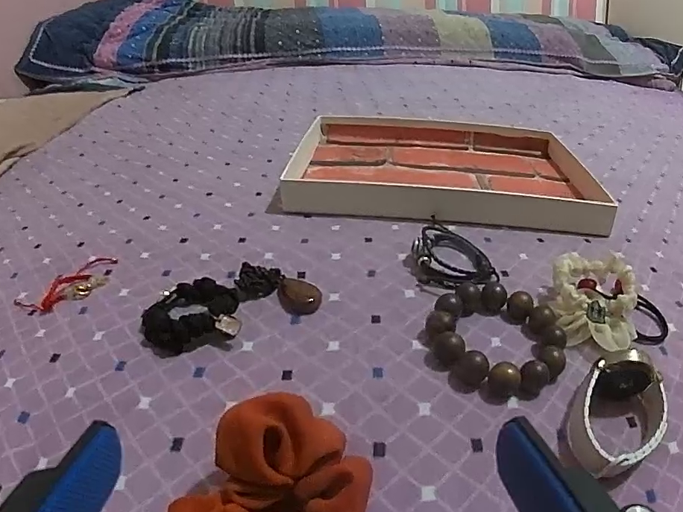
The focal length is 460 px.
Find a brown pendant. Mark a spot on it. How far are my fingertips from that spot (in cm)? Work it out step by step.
Where the fingertips would meet: pixel (305, 406), depth ≈ 13.1 cm
Brown pendant: pixel (300, 295), depth ≈ 32.1 cm
Forward = object depth − fingertip depth = 32.1 − 13.1 = 19.0 cm
Right of the fingertips ≈ -0.4 cm
Down from the fingertips ≈ -2.8 cm
Total distance = √(forward² + right² + down²) = √(19.0² + (-0.4)² + (-2.8)²) = 19.2 cm
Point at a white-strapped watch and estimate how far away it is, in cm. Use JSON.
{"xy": [615, 416], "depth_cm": 22.7}
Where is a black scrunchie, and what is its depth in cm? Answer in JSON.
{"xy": [189, 315], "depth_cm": 28.7}
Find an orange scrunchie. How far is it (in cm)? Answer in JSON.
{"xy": [277, 495], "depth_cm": 18.4}
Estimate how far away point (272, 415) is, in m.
0.188
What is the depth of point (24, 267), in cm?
38.2
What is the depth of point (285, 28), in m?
1.168
